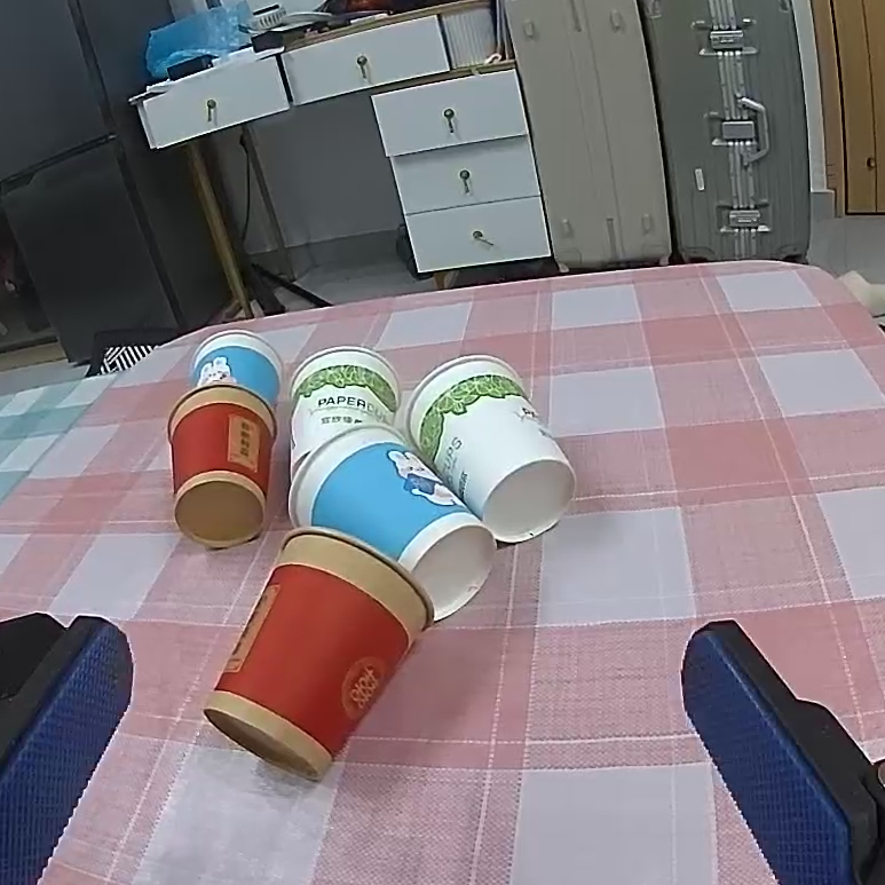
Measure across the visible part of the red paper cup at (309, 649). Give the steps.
Actual span ~ 5.8 cm
Opposite edges: (250, 619), (383, 686)
Span in the image = sqrt((383 - 250)**2 + (686 - 619)**2) = 149 px
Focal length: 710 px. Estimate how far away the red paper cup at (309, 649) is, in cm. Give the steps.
Distance = focal length * actual span / span in the image = 710 * 5.8 / 149 = 27.6 cm
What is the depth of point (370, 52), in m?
1.46
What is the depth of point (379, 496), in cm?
31.8
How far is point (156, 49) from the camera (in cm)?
171.5
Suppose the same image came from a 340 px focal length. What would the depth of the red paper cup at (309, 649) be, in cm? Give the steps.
Distance = focal length * actual span / span in the image = 340 * 5.8 / 149 = 13.2 cm
